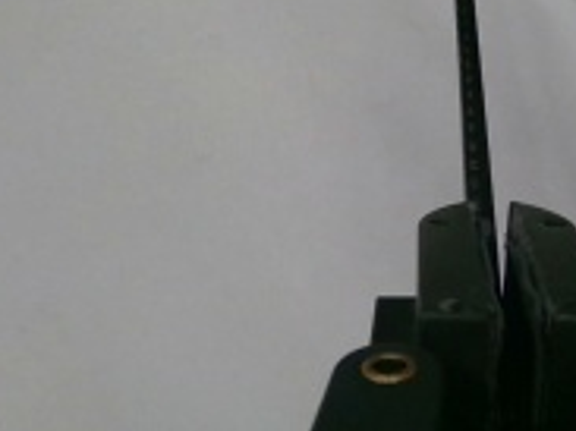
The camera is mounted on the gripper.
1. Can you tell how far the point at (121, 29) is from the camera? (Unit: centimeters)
roughly 25.0 cm
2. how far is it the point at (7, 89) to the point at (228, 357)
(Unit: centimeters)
roughly 13.0 cm
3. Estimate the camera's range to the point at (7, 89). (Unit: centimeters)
roughly 25.0 cm
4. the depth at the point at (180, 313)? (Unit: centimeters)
roughly 19.0 cm
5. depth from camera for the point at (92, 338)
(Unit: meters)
roughly 0.194 m
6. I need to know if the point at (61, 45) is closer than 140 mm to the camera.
no
